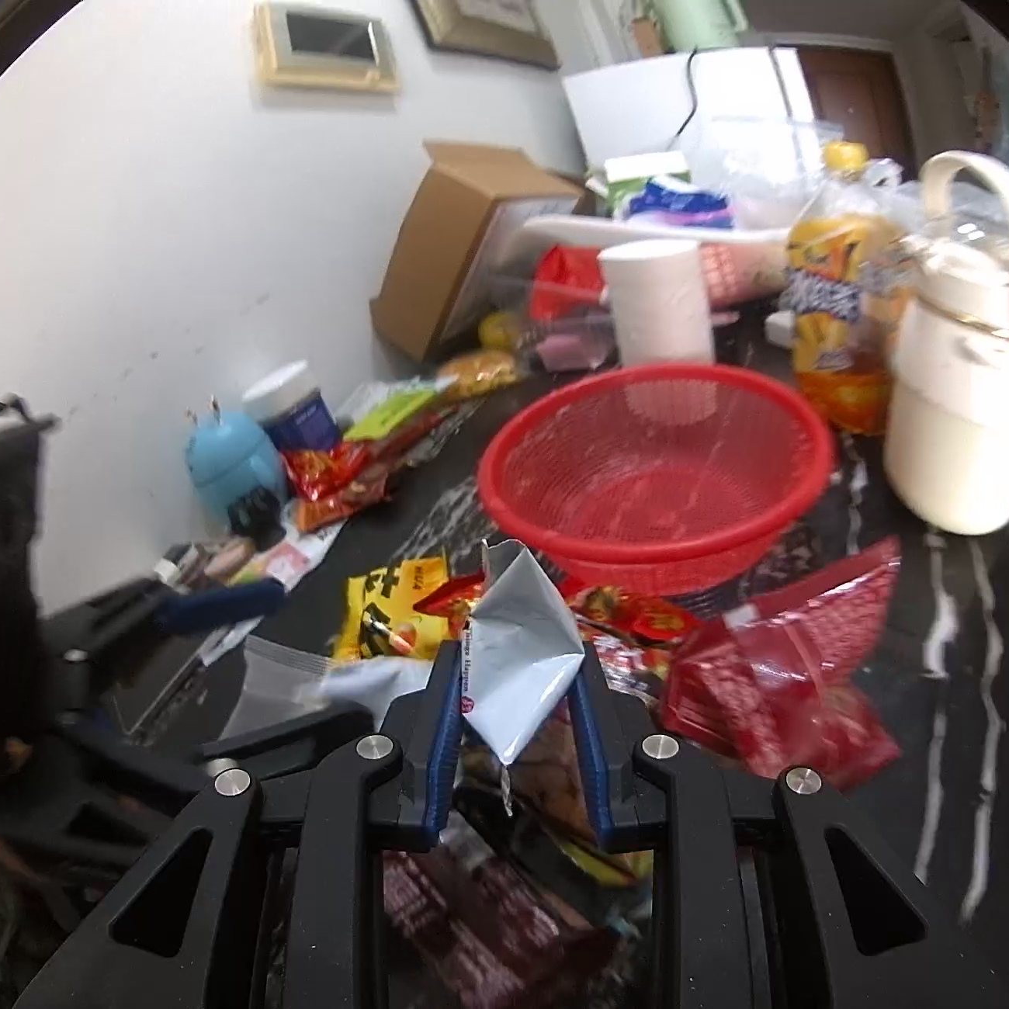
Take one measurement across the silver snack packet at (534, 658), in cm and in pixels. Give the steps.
Physical size: about 2.7 cm
Opposite edges: (462, 640), (578, 670)
Size in pixels = sqrt((578 - 462)^2 + (670 - 640)^2) = 120 px
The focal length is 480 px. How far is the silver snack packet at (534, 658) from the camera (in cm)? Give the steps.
Distance from the camera = focal length * physical size / size in pixels = 480 * 2.7 / 120 = 10.8 cm
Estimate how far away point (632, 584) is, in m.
0.190
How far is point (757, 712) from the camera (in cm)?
10.5
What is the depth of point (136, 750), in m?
0.088
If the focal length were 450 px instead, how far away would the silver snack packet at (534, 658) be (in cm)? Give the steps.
Distance from the camera = focal length * physical size / size in pixels = 450 * 2.7 / 120 = 10.1 cm
